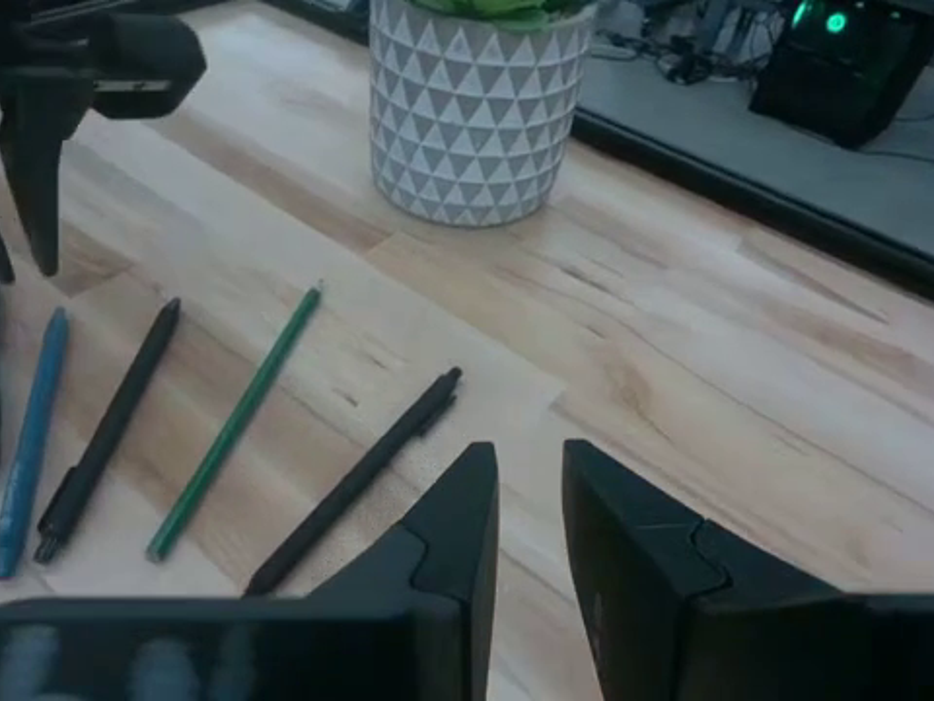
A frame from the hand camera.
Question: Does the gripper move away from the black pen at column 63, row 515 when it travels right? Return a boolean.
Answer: True

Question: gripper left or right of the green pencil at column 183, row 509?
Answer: Right

